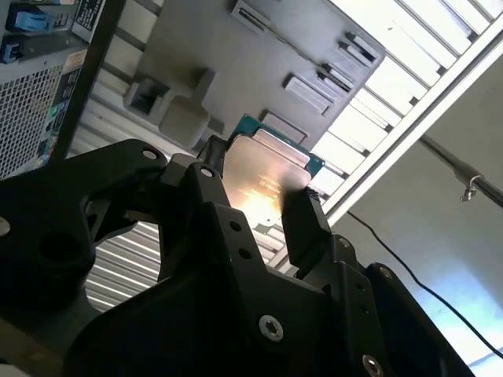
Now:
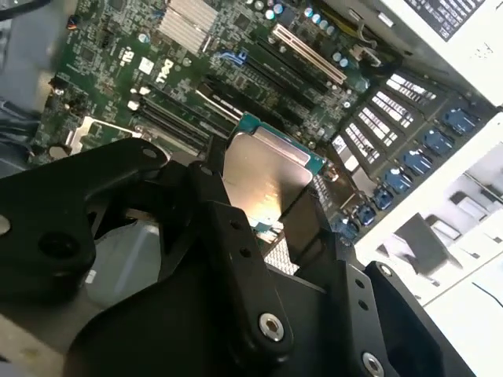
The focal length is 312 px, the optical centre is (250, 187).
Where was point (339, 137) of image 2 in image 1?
out of view
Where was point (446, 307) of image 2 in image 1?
hidden
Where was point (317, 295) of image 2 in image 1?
on the gripper
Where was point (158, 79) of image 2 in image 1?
out of view
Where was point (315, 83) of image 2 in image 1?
out of view
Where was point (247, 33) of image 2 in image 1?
out of view
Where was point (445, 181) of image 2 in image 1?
out of view
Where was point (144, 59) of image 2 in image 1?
out of view
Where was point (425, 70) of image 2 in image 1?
out of view
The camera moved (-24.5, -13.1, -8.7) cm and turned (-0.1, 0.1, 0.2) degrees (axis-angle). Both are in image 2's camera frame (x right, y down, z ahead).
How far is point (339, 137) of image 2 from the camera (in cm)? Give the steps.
Match in image 1: out of view, so can't triangulate
Estimated depth ≈ 34.9 cm
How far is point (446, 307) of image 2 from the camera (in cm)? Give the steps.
Match in image 1: hidden, so can't triangulate
Estimated depth ≈ 56.7 cm
